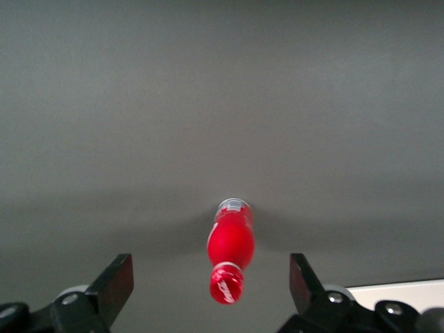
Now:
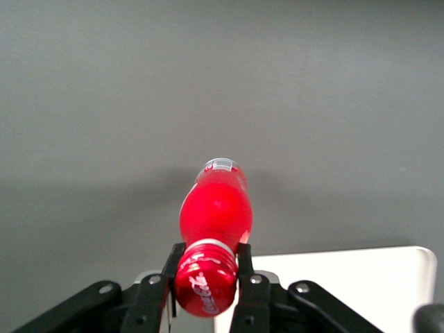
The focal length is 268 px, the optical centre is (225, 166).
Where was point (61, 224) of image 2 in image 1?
[159, 263]
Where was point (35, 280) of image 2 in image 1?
[139, 317]
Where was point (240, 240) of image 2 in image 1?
moved
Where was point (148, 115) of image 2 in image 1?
[234, 151]
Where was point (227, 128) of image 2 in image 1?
[316, 156]
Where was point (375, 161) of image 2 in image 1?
out of view
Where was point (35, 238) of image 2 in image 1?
[137, 277]
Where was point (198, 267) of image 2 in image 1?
moved
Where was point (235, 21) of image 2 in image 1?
[316, 45]
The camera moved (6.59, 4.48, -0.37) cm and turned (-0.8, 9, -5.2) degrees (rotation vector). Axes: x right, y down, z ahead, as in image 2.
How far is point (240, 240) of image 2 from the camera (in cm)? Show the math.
In image 1: it moved, so can't triangulate
Depth by eye ≈ 16.0 cm
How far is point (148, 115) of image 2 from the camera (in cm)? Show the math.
In image 1: (234, 151)
Lens distortion: small
Corrected for the turn = (234, 151) rotated by (0.8, -9, 5.2) degrees = (193, 146)
Parallax in x = 193 − 148 = 45 px
Pixels from centre = 193 − 225 = -32 px
Depth = (focal length × move right − pixels from centre × move ahead) ÷ parallax = (268 × 6.59 − (-32) × (-0.37)) ÷ 45 = (1766.12 − 11.84) ÷ 45 = 1754.28 ÷ 45 = 39.0 cm
